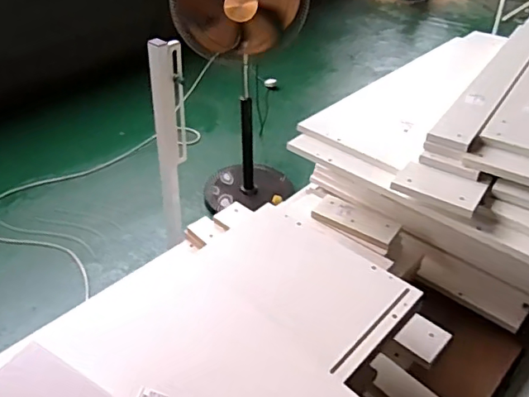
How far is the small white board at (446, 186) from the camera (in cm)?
97.5
